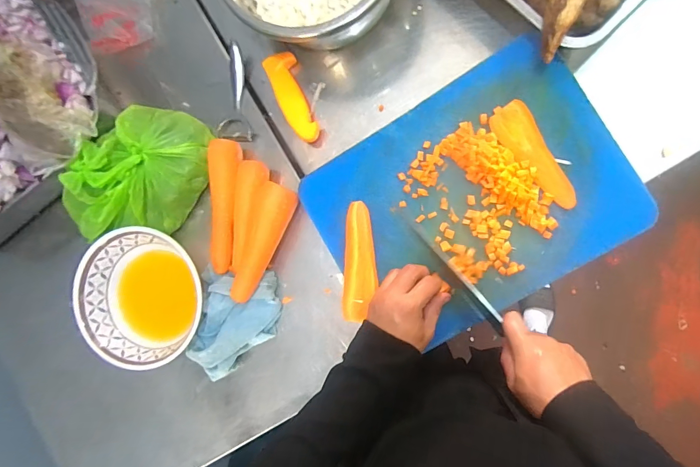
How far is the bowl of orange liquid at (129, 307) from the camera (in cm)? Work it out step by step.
Edges: (137, 226), (137, 371)
Actual span: about 21.6 cm
Apparent span = 371 - 226 = 145 px
Focal length: about 370 px
Depth = focal length * actual span / apparent span = 370 * 21.6 / 145 = 55.1 cm
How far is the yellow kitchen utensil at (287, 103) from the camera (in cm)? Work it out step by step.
Edges: (275, 53), (312, 144)
Actual span: about 14.3 cm
Apparent span = sqrt((312 - 275)^2 + (144 - 53)^2) = 98 px
Depth = focal length * actual span / apparent span = 370 * 14.3 / 98 = 54.0 cm
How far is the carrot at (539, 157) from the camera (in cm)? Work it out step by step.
Edges: (500, 106), (569, 210)
Actual span: about 16.2 cm
Apparent span = sqrt((569 - 500)^2 + (210 - 106)^2) = 125 px
Depth = focal length * actual span / apparent span = 370 * 16.2 / 125 = 48.0 cm
